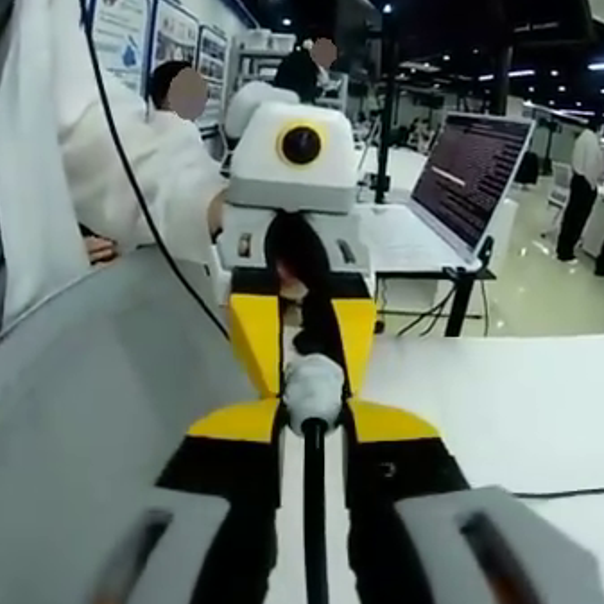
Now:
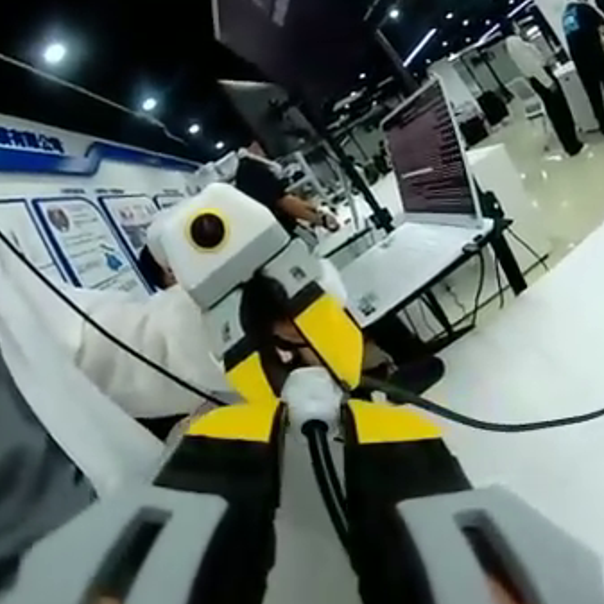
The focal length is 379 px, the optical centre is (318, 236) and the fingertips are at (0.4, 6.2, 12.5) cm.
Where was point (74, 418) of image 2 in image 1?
[25, 192]
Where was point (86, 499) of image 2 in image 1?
out of view
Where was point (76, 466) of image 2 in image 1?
[1, 251]
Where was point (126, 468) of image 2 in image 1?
[46, 273]
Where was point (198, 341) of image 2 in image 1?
[193, 210]
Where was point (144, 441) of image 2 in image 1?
[75, 251]
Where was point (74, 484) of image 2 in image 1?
out of view
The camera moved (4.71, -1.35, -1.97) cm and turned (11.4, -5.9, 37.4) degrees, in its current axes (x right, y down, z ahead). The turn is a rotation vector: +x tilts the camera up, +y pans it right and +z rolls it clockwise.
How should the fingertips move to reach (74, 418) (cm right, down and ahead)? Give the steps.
Same point in image 1: (25, 192)
Lens distortion: too large to triangulate
Depth ≈ 23.1 cm
Right of the camera ≈ -19.6 cm
Down from the camera ≈ 14.6 cm
Offset = (right, down, depth) - fingertips = (-19.6, 14.6, 23.1) - (0.4, 6.2, 12.5) = (-20.0, 8.4, 10.6) cm
Would closing now pinch that exact spot? no
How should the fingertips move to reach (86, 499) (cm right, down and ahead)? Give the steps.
Same point in image 1: out of view, so can't triangulate
Depth ≈ 17.4 cm
Right of the camera ≈ -15.8 cm
Down from the camera ≈ 17.9 cm
Offset = (right, down, depth) - fingertips = (-15.8, 17.9, 17.4) - (0.4, 6.2, 12.5) = (-16.2, 11.7, 4.9) cm
Would closing now pinch that exact spot? no
